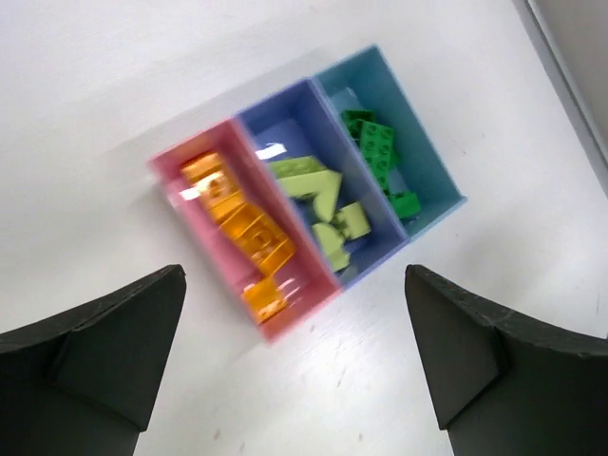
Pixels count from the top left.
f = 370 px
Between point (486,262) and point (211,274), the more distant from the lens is point (486,262).
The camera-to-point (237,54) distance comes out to 37 centimeters.
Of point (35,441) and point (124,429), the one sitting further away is point (124,429).
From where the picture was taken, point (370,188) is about 33 centimeters away.
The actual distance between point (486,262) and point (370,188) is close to 21 centimeters.
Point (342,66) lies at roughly 33 centimeters from the camera.
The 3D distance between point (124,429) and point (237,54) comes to 36 centimeters.
